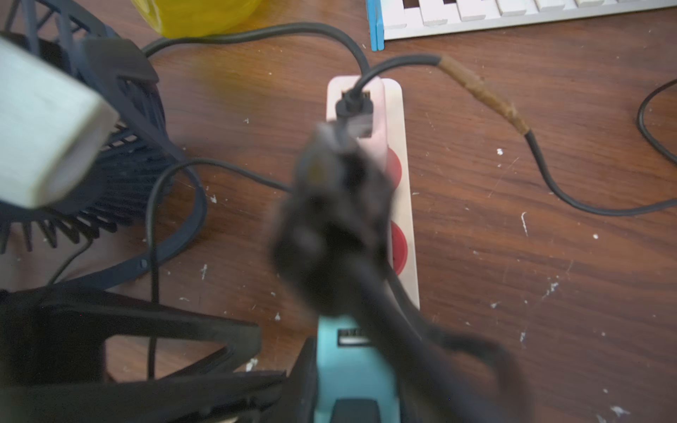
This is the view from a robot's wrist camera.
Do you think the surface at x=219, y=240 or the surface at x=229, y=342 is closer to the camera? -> the surface at x=229, y=342
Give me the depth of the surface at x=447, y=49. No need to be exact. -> 18 centimetres
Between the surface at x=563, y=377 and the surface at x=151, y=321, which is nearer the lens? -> the surface at x=151, y=321
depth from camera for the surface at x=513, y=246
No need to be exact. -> 14 centimetres
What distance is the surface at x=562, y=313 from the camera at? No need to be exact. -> 13 centimetres
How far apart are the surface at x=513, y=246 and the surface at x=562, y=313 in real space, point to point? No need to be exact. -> 4 centimetres
